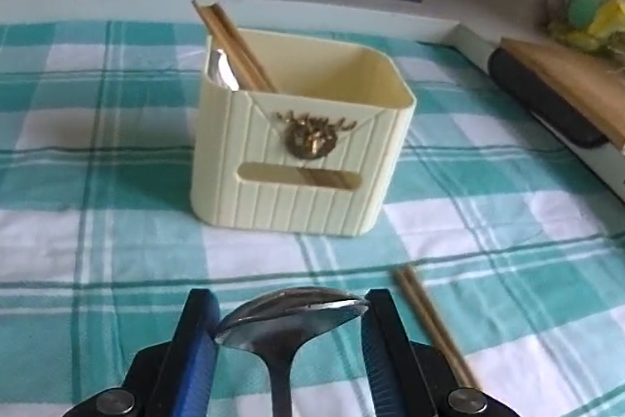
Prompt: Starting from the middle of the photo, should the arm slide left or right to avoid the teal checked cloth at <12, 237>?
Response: Right

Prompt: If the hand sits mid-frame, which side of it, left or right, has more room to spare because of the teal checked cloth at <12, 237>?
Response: Right

